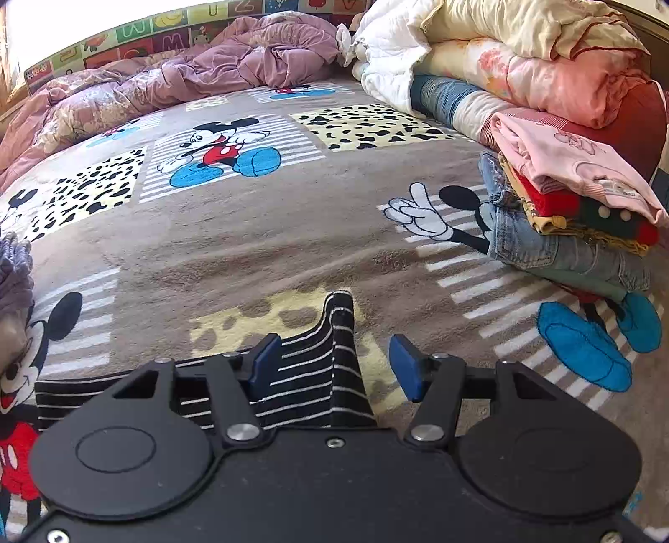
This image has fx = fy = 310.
Which object lies further away from the lens, point (x=389, y=30) or point (x=232, y=72)?
point (x=232, y=72)
Point (x=537, y=211) is how far from the camera? (Unit: inches) Digits only.
10.0
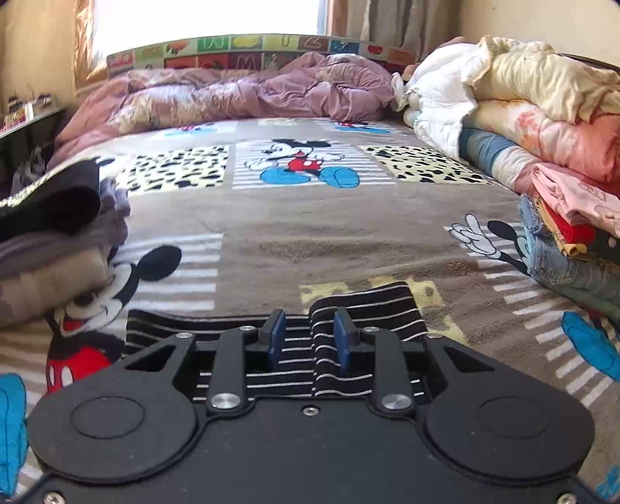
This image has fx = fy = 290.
Which object lies further away from the lens, point (x=133, y=58) or point (x=260, y=268)?
point (x=133, y=58)
Point (x=238, y=79) is how far from the camera? (Unit: inches) Digits only.
45.9
